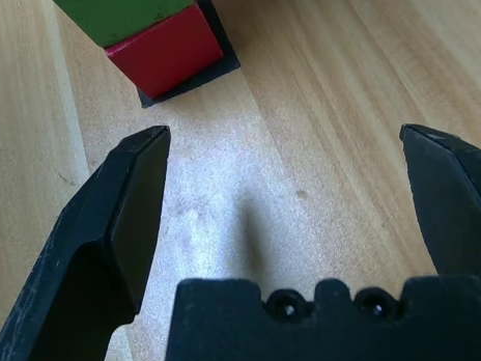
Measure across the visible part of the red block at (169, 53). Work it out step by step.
Actual size: about 3.9 cm
Edges: (126, 75), (211, 32)
Size in the image = sqrt((211 - 126)^2 + (75 - 32)^2) = 95 px
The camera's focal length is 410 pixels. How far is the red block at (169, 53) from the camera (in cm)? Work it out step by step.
Distance from the camera = focal length * actual size / size in the image = 410 * 3.9 / 95 = 16.8 cm
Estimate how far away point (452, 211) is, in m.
0.094
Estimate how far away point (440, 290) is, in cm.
6.1
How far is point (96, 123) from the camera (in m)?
0.191
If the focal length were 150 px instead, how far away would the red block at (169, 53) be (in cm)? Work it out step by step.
Distance from the camera = focal length * actual size / size in the image = 150 * 3.9 / 95 = 6.2 cm
